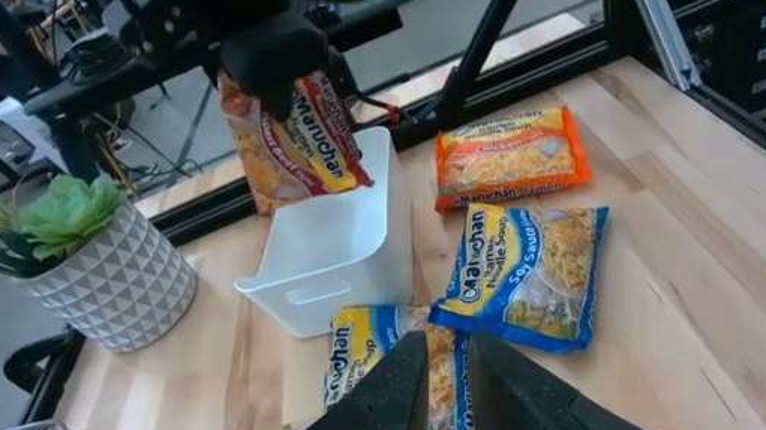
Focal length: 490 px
Euclidean distance, fingertips → the packet at (517, 298), in centimetres?
Answer:
24.4
